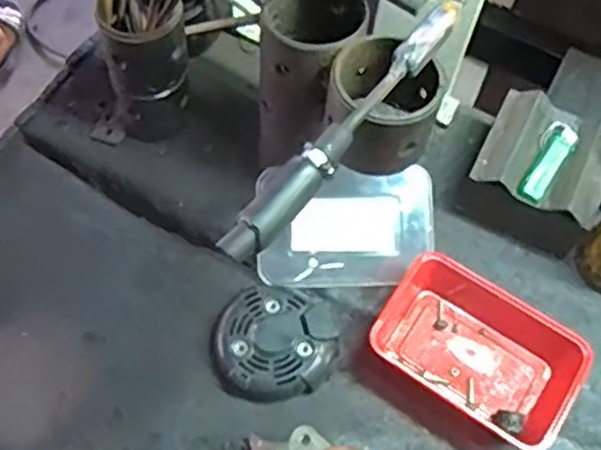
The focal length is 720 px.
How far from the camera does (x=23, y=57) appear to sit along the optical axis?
6.241ft

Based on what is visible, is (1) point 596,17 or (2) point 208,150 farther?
(1) point 596,17

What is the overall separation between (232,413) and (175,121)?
32.9 centimetres

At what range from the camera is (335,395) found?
2.240 ft

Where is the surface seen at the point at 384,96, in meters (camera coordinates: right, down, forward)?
(0.063, -0.097, 0.544)

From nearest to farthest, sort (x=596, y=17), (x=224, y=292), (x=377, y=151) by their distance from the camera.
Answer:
(x=377, y=151) → (x=224, y=292) → (x=596, y=17)

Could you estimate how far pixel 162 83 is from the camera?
705 mm

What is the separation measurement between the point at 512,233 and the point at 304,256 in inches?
8.64

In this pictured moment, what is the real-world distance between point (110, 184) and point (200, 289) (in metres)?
0.170

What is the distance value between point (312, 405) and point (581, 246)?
0.313 m

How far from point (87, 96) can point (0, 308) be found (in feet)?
0.866

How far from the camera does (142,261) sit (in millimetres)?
746

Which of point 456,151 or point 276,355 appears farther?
point 456,151

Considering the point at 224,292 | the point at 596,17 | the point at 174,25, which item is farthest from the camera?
the point at 596,17

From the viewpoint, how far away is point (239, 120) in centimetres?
78.5

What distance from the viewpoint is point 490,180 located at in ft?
2.278

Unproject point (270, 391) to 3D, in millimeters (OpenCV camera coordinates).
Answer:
(-28, 152, 668)

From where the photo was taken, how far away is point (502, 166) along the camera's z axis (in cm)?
70.3

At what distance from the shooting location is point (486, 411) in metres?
0.675

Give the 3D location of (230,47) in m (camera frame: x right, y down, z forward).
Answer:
(-0.084, -0.214, 0.859)

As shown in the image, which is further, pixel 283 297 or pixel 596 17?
pixel 596 17

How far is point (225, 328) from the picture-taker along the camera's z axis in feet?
2.262

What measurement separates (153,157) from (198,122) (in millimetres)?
63
